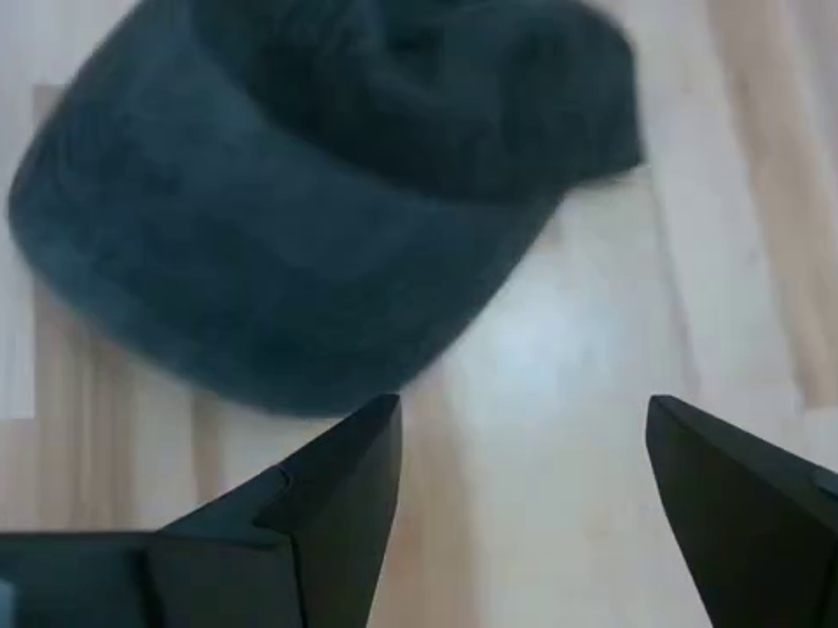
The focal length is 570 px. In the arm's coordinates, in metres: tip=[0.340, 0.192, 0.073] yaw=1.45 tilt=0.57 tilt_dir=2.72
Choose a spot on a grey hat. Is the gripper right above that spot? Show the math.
Grey hat: at (308, 157)
Going straight down, the gripper lands at: (455, 418)
Gap right in the picture ≈ -0.049 m
Gap up in the picture ≈ 0.075 m
Picture right, in the arm's axes = (cos(yaw), sin(yaw)) = (cos(1.45), sin(1.45)) = (0.121, 0.993)
Picture up, in the arm's axes = (-sin(yaw), cos(yaw)) = (-0.993, 0.121)
Move = gap right × picture right + gap up × picture up = -0.049 × (0.121, 0.993) + 0.075 × (-0.993, 0.121) = (-0.080, -0.040) m
New position = tip + move = (0.340, 0.192) + (-0.080, -0.040) = (0.260, 0.152) m
Distance to move = √((-0.080)² + (-0.040)²) = 0.089 m
Lined up (within 0.02 m)? 0.089 ≥ 0.02, so no
